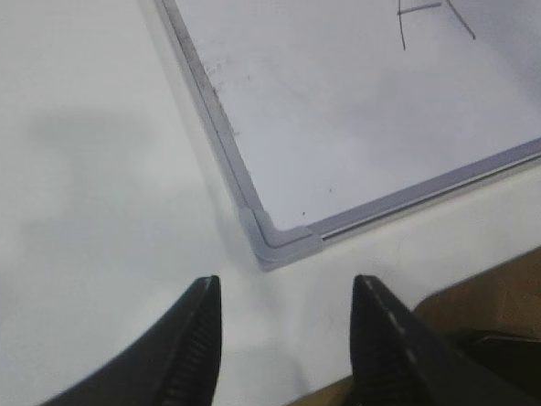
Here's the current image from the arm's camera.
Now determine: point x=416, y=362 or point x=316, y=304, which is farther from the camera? Point x=316, y=304
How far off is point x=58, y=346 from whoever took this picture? 30.4cm
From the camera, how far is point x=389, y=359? 8.7cm
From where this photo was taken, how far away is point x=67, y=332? 30.8cm
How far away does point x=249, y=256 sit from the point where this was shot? 32.4cm
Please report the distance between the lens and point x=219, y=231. 33.2cm
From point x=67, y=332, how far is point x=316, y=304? 16.8cm
